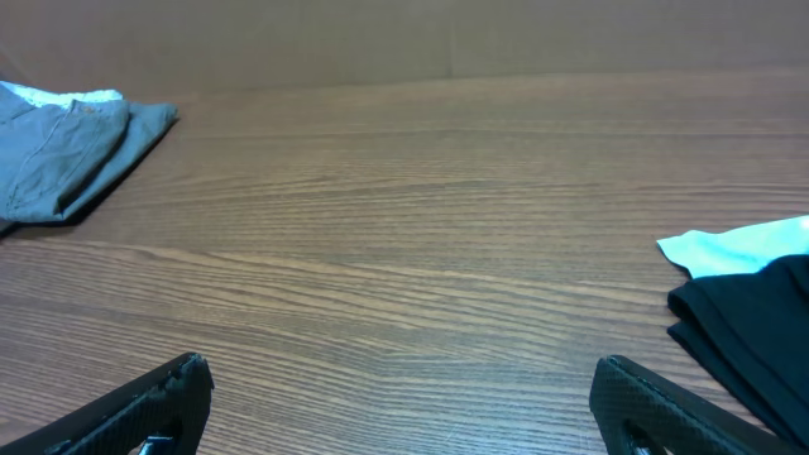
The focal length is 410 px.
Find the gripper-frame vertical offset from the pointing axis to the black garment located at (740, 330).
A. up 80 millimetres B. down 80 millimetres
B
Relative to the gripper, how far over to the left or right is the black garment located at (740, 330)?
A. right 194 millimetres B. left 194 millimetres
A
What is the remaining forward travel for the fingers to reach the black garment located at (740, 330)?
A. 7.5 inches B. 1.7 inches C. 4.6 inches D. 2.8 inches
C
